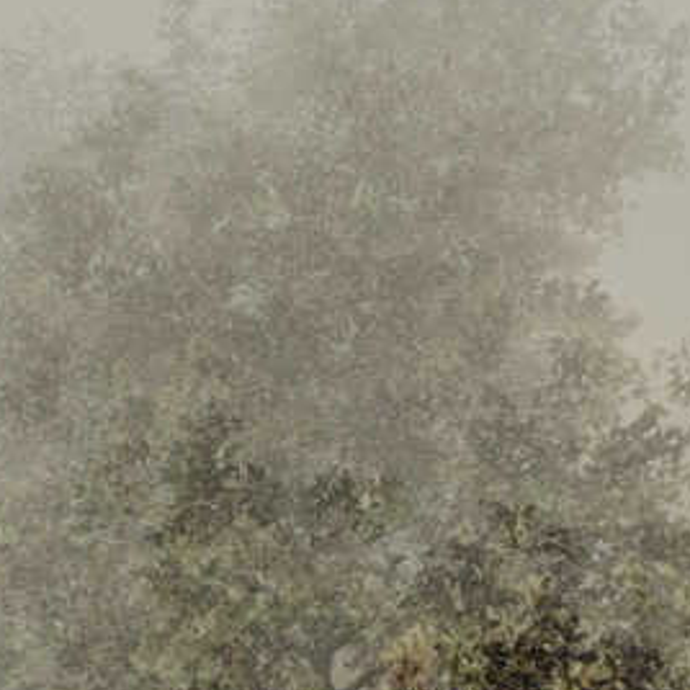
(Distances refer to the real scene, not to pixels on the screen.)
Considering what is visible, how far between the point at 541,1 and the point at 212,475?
406 inches

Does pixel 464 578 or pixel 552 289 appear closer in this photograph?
pixel 464 578

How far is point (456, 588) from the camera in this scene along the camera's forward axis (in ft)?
36.3

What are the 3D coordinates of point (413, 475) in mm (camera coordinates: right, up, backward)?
(1233, -2384, -15157)

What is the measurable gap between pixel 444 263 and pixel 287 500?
15.1ft

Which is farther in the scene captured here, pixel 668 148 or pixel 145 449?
pixel 668 148

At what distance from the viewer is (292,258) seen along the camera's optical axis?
10814 mm

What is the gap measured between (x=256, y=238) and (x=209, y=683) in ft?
19.9

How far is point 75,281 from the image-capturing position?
10209mm

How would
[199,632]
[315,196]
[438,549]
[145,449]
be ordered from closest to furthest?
[199,632] → [145,449] → [315,196] → [438,549]

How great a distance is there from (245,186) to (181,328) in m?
2.19

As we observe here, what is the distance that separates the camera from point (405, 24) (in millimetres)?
12407

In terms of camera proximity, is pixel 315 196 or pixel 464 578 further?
pixel 315 196

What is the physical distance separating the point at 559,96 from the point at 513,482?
5.81 meters

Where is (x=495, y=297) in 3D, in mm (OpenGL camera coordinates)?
(1947, 628, -10781)

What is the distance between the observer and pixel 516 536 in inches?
322

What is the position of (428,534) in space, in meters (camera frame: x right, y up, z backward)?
(1.55, -3.54, -15.44)

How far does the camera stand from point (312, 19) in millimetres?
11878

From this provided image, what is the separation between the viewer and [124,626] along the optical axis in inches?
495

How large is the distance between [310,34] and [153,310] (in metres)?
6.05

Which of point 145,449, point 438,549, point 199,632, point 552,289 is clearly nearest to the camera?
point 199,632

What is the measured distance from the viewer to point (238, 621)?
831 centimetres

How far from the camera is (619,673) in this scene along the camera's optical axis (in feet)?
23.9
